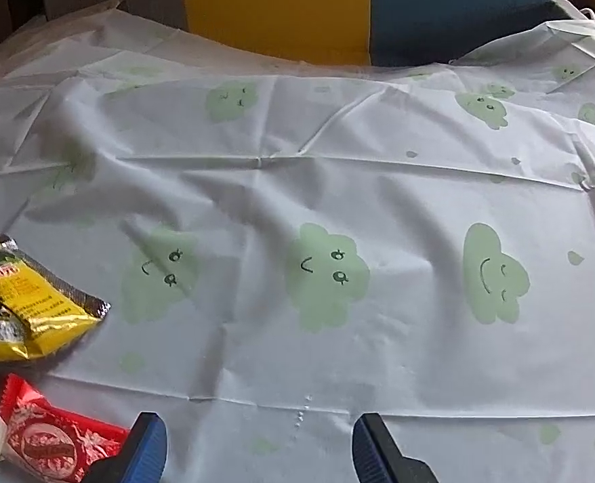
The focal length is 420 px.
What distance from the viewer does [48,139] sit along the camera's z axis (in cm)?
32.2

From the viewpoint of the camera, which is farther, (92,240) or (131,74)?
(131,74)

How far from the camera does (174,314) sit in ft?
0.699

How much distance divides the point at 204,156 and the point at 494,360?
228mm

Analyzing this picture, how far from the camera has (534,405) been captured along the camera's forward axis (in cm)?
17.3

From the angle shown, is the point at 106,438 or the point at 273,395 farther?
the point at 273,395

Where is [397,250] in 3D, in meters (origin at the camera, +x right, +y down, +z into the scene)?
(0.057, 0.004, 0.233)

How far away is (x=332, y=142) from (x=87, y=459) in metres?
0.252

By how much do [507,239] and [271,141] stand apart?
0.175 meters

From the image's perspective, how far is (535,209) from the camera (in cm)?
25.3

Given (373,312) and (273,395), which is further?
(373,312)

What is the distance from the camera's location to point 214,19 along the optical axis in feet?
2.571

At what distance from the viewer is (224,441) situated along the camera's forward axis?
6.67 inches

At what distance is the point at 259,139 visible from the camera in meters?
0.300

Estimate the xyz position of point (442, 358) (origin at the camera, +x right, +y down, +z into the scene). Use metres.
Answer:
(0.073, 0.055, 0.192)

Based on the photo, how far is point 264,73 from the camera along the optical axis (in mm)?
685

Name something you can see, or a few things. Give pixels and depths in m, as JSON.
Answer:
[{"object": "counter", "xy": [404, 217], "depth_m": 0.249}, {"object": "smaller red snack packet", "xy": [51, 440], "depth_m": 0.151}]

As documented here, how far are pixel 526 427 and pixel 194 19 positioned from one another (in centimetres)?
90.0
